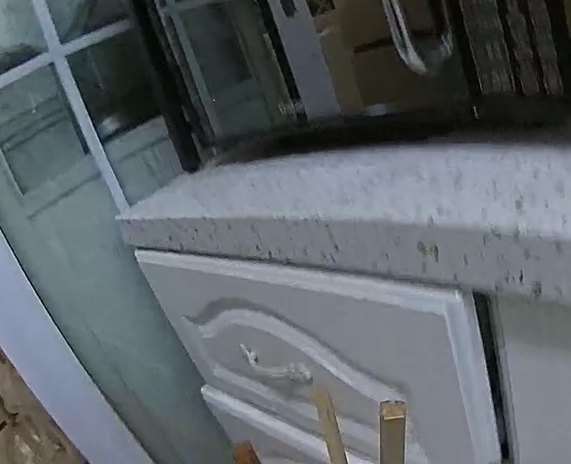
point (516, 182) vs point (105, 140) nearer	point (516, 182)
point (296, 365) distance from lens	0.446 m
closest to lens, point (93, 6) or point (448, 270)	point (448, 270)
est. distance point (33, 445) to point (105, 140)	1.605 m
camera range to point (33, 445)	1.707 m
point (414, 408) observed depth	0.348 m
